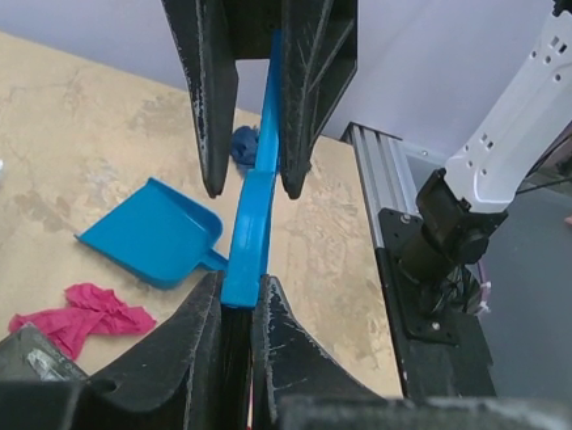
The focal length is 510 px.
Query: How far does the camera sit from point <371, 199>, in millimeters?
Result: 725
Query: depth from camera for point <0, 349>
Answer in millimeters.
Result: 345
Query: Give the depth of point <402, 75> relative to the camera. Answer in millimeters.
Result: 783
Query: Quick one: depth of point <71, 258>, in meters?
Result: 0.475
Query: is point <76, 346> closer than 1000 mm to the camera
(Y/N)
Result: Y
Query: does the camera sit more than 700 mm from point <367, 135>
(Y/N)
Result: Y
